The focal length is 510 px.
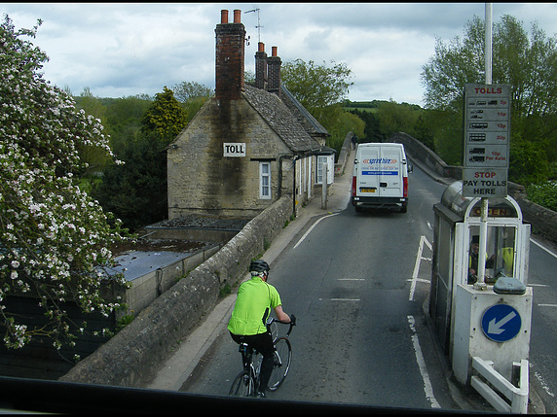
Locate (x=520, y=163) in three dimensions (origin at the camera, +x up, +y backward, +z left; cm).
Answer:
(265, -3021, -1429)

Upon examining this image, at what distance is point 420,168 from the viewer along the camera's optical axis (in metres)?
52.4

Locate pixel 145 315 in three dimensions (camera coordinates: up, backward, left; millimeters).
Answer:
(-1719, -8283, 2133)

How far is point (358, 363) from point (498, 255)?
290cm

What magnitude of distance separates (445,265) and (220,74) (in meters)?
17.7

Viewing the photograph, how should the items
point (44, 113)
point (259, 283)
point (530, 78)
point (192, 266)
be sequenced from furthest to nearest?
1. point (530, 78)
2. point (192, 266)
3. point (44, 113)
4. point (259, 283)

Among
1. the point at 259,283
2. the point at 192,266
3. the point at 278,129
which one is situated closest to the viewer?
the point at 259,283

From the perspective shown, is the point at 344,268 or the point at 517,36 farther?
the point at 517,36

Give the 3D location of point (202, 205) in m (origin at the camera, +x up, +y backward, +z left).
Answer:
(0.14, -25.31, 3.75)

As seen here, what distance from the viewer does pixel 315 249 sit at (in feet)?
57.2

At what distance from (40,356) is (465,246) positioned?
8.74 metres

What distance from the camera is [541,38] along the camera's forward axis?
32.3 metres

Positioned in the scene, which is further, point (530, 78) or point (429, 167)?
point (429, 167)

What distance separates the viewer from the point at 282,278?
45.4ft

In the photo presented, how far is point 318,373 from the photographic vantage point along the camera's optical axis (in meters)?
8.04

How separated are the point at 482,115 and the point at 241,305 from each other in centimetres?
441

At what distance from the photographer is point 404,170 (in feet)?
76.9

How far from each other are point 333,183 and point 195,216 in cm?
1612

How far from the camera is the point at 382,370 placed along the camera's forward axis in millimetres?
8099

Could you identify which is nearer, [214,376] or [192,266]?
[214,376]

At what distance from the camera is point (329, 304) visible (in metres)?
11.6

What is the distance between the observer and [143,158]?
93.1 feet

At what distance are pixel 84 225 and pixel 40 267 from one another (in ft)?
3.77
